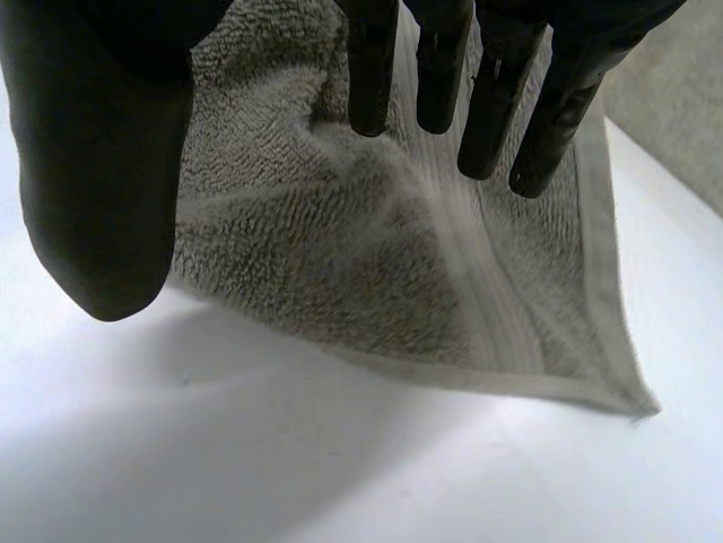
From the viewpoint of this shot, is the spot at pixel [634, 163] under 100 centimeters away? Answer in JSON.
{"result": true}
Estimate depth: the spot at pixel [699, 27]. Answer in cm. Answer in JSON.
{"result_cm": 52.6}
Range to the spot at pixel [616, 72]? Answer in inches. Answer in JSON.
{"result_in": 23.5}
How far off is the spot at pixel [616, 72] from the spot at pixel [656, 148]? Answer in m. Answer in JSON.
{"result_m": 0.118}
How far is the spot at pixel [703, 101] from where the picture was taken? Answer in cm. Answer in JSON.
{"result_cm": 53.3}
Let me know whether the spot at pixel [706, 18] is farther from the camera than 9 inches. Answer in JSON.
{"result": true}
